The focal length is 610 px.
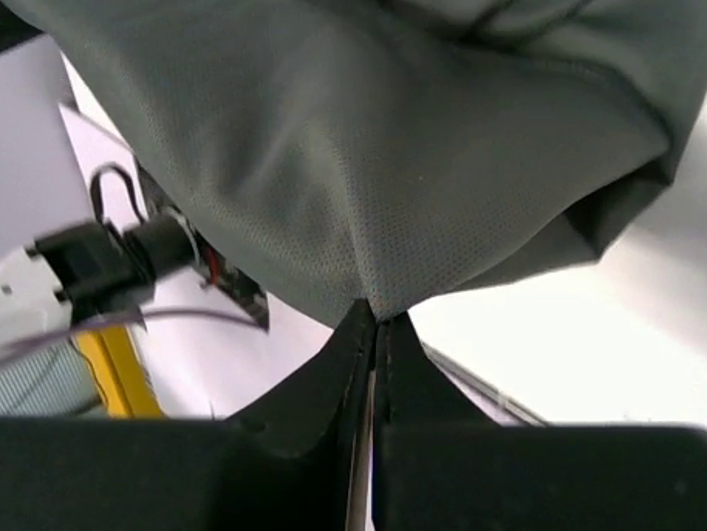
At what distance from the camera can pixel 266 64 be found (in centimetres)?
19.4

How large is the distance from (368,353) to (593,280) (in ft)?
0.72

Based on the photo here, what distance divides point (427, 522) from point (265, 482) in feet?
0.06

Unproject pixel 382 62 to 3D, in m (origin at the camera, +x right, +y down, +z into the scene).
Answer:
(0.010, -0.066, 0.196)

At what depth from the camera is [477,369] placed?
1.303 ft

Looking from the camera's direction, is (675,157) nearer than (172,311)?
Yes

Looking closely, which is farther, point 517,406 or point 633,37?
point 517,406

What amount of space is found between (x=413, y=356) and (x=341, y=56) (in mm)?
121

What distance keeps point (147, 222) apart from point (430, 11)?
420mm

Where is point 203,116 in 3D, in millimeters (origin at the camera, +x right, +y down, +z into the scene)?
(-45, -45, 184)

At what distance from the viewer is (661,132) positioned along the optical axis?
0.23 m

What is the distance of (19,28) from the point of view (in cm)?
23.3

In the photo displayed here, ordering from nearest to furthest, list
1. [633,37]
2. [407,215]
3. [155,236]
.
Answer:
[407,215] → [633,37] → [155,236]

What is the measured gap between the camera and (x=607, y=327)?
0.30m

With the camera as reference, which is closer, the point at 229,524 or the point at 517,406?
the point at 229,524

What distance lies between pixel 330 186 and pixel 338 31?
2.87 inches

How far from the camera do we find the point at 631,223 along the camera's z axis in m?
0.26

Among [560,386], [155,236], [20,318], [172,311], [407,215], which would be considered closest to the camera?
[407,215]

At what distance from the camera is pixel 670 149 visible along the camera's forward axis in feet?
0.75

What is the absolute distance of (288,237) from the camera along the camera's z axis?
0.529 feet

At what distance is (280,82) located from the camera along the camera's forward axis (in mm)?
188

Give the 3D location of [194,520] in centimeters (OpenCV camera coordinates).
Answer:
(-0.8, 1.3, 3.2)

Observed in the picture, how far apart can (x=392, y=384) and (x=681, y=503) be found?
2.46 inches
